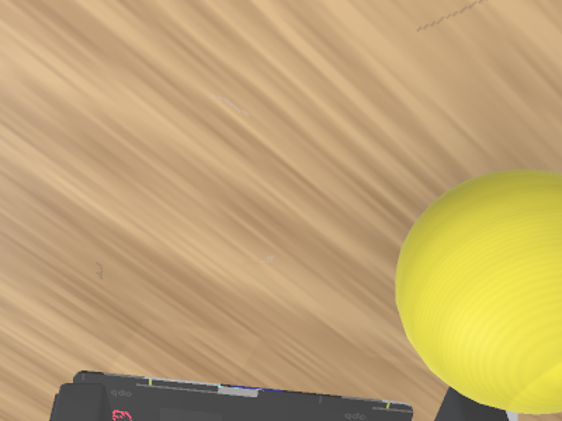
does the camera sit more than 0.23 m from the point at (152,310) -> nope
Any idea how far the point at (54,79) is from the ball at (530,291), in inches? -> Around 3.6 in.
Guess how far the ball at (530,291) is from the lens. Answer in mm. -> Somewhere near 94 mm.
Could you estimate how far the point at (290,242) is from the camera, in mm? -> Around 134 mm.
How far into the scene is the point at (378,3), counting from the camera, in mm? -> 111 mm or so.
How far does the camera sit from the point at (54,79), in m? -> That's 0.116 m.
